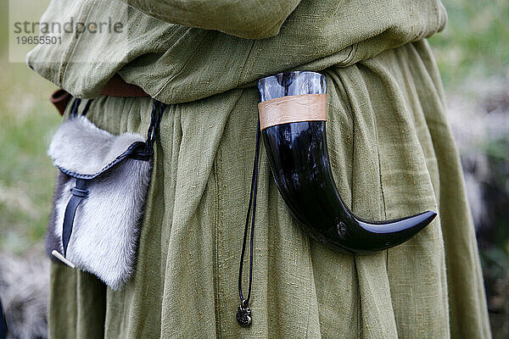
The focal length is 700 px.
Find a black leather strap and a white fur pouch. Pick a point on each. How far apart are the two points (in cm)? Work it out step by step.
Black leather strap: at (72, 210), depth ≈ 80.6 cm
White fur pouch: at (98, 198), depth ≈ 79.1 cm
Difference across the image ≈ 3.7 cm
Depth difference = 80.6 - 79.1 = 1.5 cm
Straight-line distance = √(difference across the image² + depth difference²) = √(3.7² + 1.5²) = 4.0 cm
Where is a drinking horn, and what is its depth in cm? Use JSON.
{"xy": [314, 167], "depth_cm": 69.9}
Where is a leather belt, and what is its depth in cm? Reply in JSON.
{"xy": [107, 91], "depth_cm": 83.1}
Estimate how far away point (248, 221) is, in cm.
73.4
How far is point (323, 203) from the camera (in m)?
0.70
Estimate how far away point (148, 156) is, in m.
0.78
